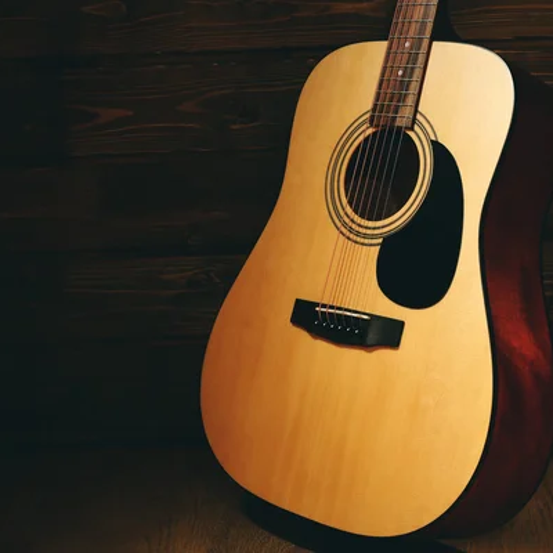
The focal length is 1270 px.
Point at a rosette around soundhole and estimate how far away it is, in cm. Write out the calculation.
Position in the image: (378, 179)
Endpoints: (346, 237), (419, 114)
Size in the image = √((419 - 346)² + (237 - 114)²) = 143 px
Real size ≈ 14.8 cm
Depth = focal length × real size / size in the image = 1270 × 14.8 / 143 = 131.4 cm
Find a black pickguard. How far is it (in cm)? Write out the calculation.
Position in the image: (426, 241)
Endpoints: (404, 306), (452, 155)
Size in the image = √((452 - 404)² + (306 - 155)²) = 158 px
Real size ≈ 15.5 cm
Depth = focal length × real size / size in the image = 1270 × 15.5 / 158 = 124.6 cm
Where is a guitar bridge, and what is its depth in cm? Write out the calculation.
Position in the image: (346, 325)
Endpoints: (292, 313), (400, 336)
Size in the image = √((400 - 292)² + (336 - 313)²) = 110 px
Real size ≈ 11.1 cm
Depth = focal length × real size / size in the image = 1270 × 11.1 / 110 = 128.2 cm
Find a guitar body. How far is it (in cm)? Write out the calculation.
Position in the image: (420, 295)
Endpoints: (346, 531), (458, 46)
Size in the image = √((458 - 346)² + (531 - 46)²) = 498 px
Real size ≈ 49.3 cm
Depth = focal length × real size / size in the image = 1270 × 49.3 / 498 = 125.7 cm
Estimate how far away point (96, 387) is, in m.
1.602
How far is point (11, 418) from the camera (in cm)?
160.6
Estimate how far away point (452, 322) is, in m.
1.224
